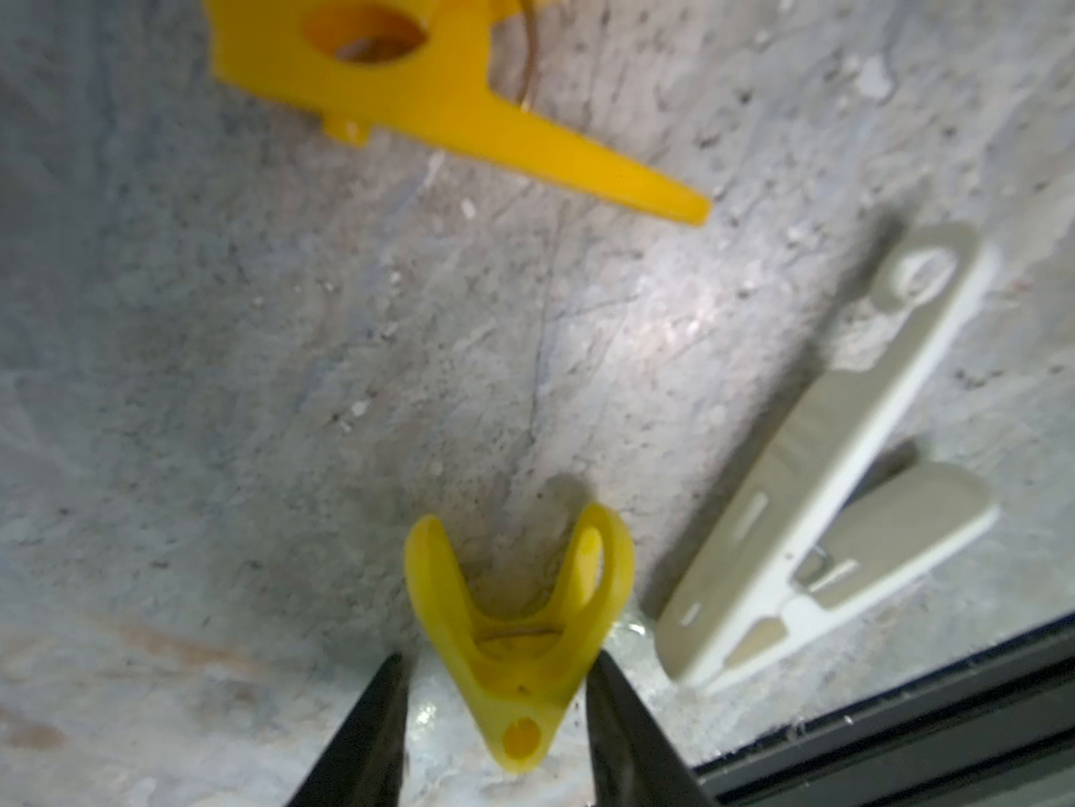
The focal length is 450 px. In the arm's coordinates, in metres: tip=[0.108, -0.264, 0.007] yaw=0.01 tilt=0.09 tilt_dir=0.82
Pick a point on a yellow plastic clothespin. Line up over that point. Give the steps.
Yellow plastic clothespin: at (517, 630)
Where the gripper would land: (497, 668)
Offset right in the picture ≈ 0.003 m
Offset up in the picture ≈ 0.013 m
Picture right, in the arm's axes = (cos(yaw), sin(yaw)) = (cos(0.01), sin(0.01)) = (1.000, 0.010)
Picture up, in the arm's axes = (-sin(yaw), cos(yaw)) = (-0.010, 1.000)
Move = offset right * picture right + offset up * picture up = 0.003 * (1.000, 0.010) + 0.013 * (-0.010, 1.000) = (0.003, 0.013) m
Target = tip + move = (0.108, -0.264) + (0.003, 0.013) = (0.111, -0.251) m
Length of the move = sqrt(0.003^2 + 0.013^2) = 0.013 m
Lined up to begin with (within 0.02 m)? 0.013 < 0.02, so yes
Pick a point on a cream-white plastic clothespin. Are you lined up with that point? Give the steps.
Cream-white plastic clothespin: at (839, 489)
Where the gripper would land: (497, 668)
Offset right in the picture ≈ 0.050 m
Offset up in the picture ≈ 0.046 m
Picture right, in the arm's axes = (cos(yaw), sin(yaw)) = (cos(0.01), sin(0.01)) = (1.000, 0.010)
Picture up, in the arm's axes = (-sin(yaw), cos(yaw)) = (-0.010, 1.000)
Move = offset right * picture right + offset up * picture up = 0.050 * (1.000, 0.010) + 0.046 * (-0.010, 1.000) = (0.050, 0.046) m
Target = tip + move = (0.108, -0.264) + (0.050, 0.046) = (0.158, -0.218) m
Length of the move = sqrt(0.050^2 + 0.046^2) = 0.068 m
Lined up (within 0.02 m)? 0.068 >= 0.02, so no
